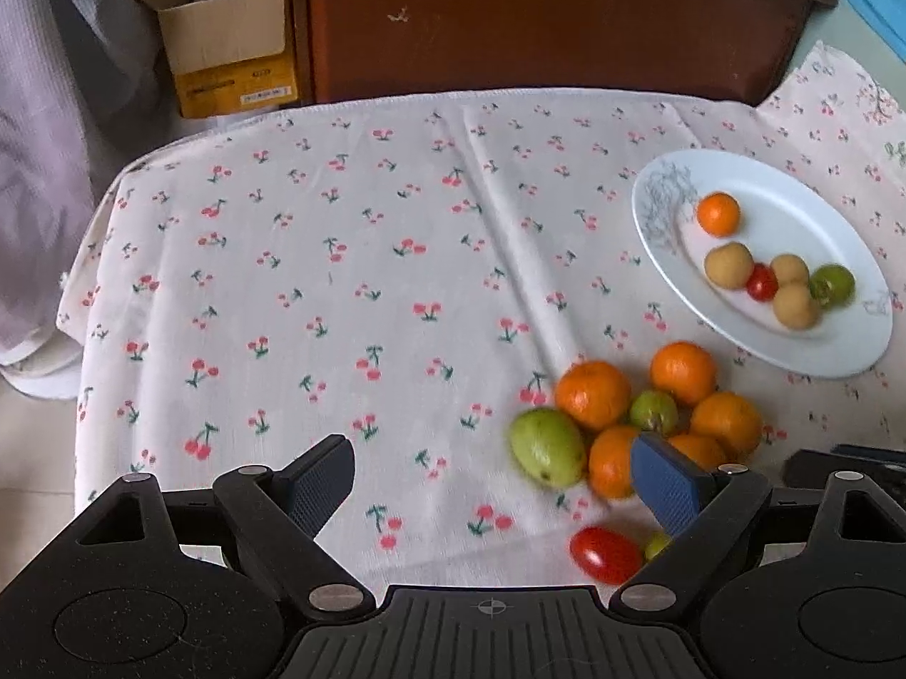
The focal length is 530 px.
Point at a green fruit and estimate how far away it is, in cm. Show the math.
Position in the image: (546, 440)
Edges: (532, 409), (565, 488)
Apparent size = sqrt((565 - 532)**2 + (488 - 409)**2) = 86 px
Real size ~ 3.5 cm
Distance = focal length * real size / apparent size = 530 * 3.5 / 86 = 21.6 cm
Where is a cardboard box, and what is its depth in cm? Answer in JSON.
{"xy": [229, 48], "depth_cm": 41.7}
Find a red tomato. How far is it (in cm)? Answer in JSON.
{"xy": [606, 556], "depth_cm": 18.7}
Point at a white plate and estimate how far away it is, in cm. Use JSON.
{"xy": [784, 215], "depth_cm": 36.1}
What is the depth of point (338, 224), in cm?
30.0
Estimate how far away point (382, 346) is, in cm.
25.2
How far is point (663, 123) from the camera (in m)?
0.42
